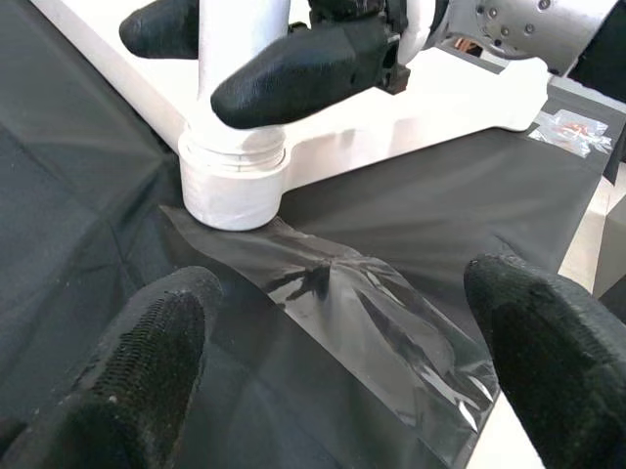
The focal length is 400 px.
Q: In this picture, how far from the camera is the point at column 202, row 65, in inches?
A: Around 6.9in.
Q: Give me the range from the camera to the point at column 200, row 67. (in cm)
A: Around 17.7cm.
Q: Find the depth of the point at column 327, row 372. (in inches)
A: Around 6.8in.
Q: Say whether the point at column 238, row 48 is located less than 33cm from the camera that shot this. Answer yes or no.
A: Yes.
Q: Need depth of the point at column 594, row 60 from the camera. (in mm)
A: Around 187mm.
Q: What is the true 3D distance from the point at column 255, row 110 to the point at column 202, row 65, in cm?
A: Around 7.1cm.
